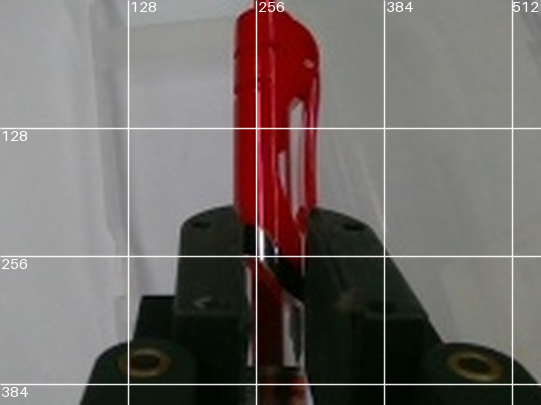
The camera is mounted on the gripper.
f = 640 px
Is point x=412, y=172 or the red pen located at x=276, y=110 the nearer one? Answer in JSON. {"estimate": "red pen located at x=276, y=110"}
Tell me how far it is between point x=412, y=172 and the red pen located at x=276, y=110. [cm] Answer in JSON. {"estimate_cm": 9.8}
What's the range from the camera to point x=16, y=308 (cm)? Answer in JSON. {"estimate_cm": 19.0}
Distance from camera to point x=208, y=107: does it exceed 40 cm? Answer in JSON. {"estimate": false}
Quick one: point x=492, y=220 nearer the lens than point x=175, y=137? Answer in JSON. {"estimate": true}
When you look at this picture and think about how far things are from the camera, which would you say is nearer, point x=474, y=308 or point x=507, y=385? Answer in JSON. {"estimate": "point x=507, y=385"}
